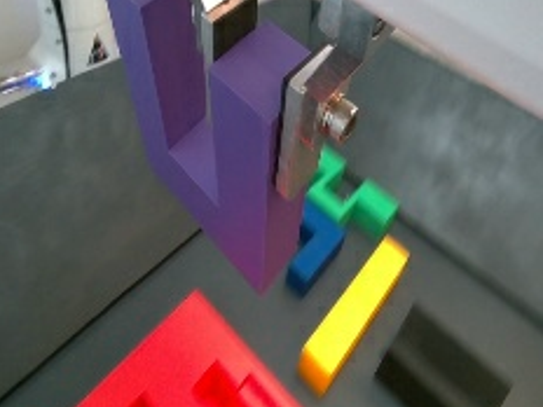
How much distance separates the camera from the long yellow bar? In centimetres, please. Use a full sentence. From where the picture was taken, the long yellow bar is about 42 cm away.
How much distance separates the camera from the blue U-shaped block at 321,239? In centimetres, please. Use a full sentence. From where the picture was taken, the blue U-shaped block at 321,239 is about 52 cm away.
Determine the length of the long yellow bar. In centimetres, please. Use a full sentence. Measured along its longest side, the long yellow bar is about 21 cm.
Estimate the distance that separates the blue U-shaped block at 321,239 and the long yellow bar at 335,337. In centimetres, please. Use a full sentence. The vector from the blue U-shaped block at 321,239 to the long yellow bar at 335,337 has a length of 13 cm.
